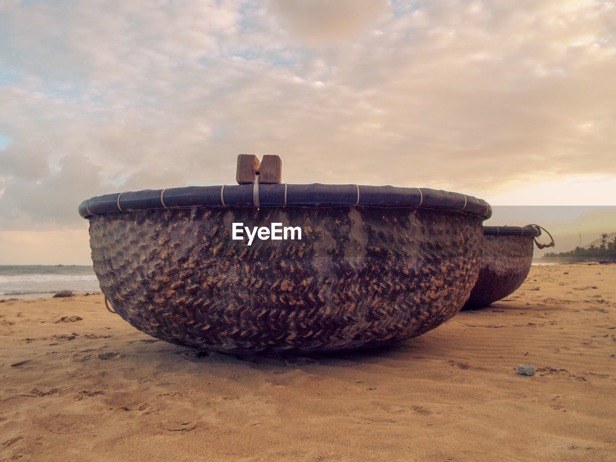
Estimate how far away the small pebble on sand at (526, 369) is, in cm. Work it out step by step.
Edges: (516, 368), (535, 371)
Physical size ≈ 9.1 cm
Apparent size = √((535 − 516)² + (371 − 368)²) = 19 px
Focal length ≈ 370 px
Depth = focal length × physical size / apparent size = 370 × 9.1 / 19 = 177.2 cm
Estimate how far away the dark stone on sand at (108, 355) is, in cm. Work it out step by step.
Edges: (98, 357), (118, 354)
Physical size ≈ 12.0 cm
Apparent size = √((118 − 98)² + (357 − 354)²) = 20 px
Depth = focal length × physical size / apparent size = 370 × 12.0 / 20 = 222.0 cm
